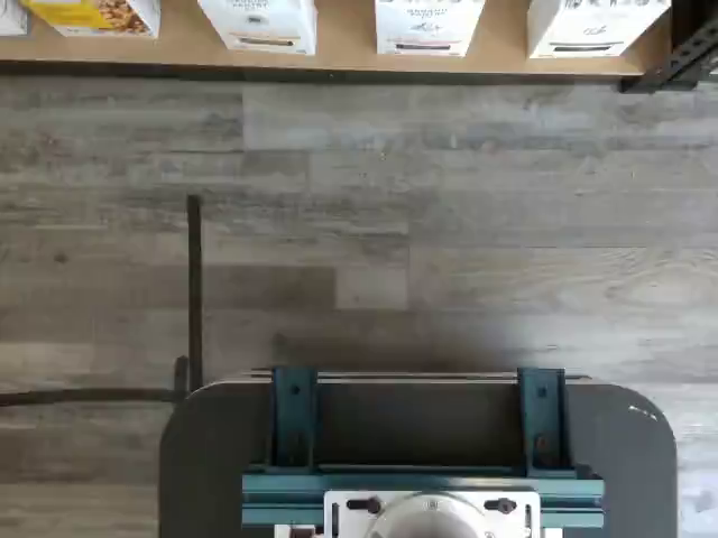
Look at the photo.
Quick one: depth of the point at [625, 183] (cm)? 98.7 cm
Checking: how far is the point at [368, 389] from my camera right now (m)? 0.676 m
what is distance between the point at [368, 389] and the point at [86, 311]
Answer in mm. 529 mm
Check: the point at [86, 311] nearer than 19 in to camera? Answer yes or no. no
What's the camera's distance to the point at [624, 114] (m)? 0.990 m
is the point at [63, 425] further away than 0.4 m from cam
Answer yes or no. yes
